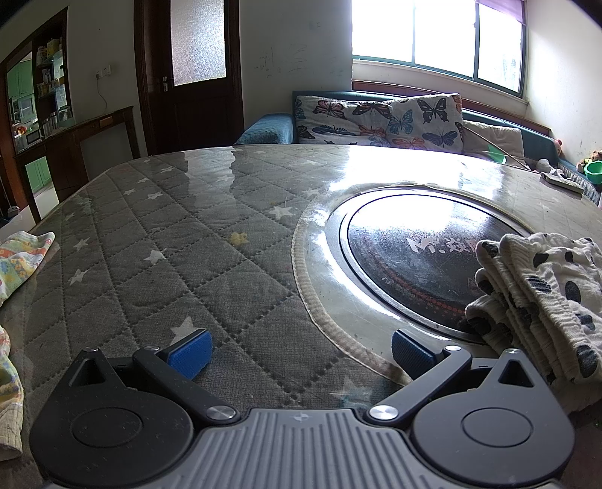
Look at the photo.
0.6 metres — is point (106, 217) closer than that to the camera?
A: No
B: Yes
B: Yes
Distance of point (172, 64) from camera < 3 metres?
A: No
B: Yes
B: Yes
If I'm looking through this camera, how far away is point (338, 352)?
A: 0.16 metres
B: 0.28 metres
A: 0.16 metres
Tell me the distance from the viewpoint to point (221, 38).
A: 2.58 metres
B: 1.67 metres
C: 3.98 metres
B: 1.67 metres
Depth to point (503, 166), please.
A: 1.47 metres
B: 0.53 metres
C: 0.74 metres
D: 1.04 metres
B: 0.53 metres
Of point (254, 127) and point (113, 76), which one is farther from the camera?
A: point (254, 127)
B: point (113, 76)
B: point (113, 76)
